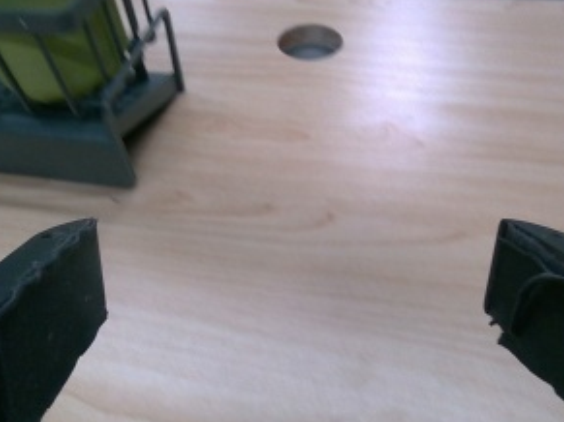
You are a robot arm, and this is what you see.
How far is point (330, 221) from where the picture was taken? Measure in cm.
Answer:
24.3 cm.
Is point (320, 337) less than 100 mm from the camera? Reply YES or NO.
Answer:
NO.
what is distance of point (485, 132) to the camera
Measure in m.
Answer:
0.283 m.
